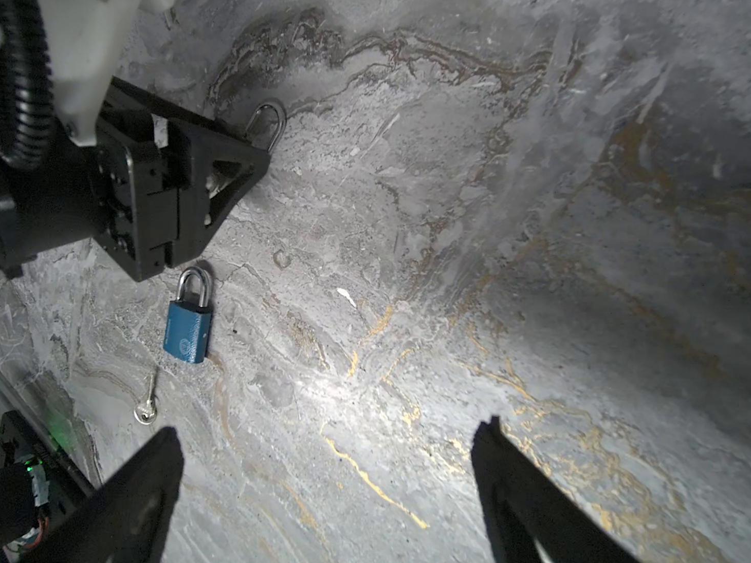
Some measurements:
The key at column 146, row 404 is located 0.243 m from the end effector's fingertips.
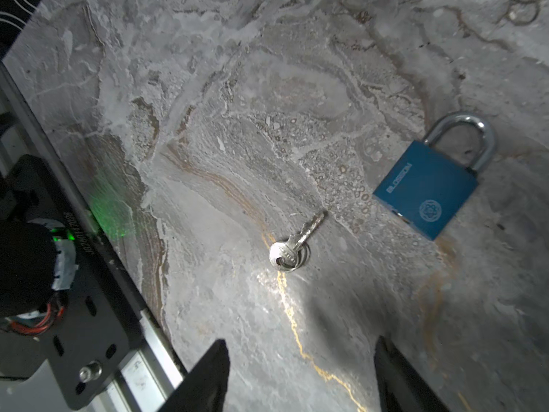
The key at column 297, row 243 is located 0.066 m from the end effector's fingertips.
